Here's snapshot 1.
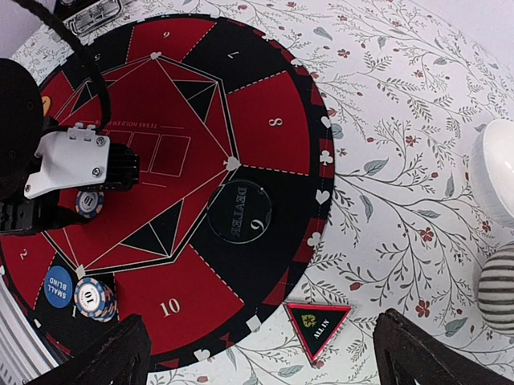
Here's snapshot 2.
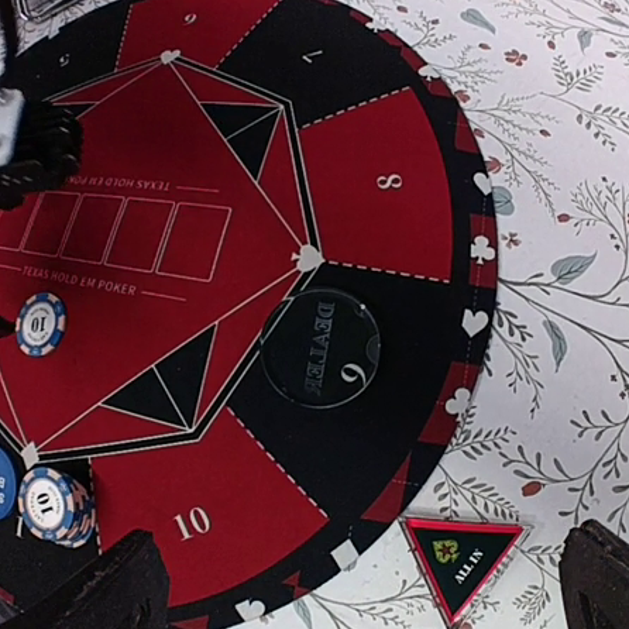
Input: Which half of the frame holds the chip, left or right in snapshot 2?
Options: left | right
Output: left
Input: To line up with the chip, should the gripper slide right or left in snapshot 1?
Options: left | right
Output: left
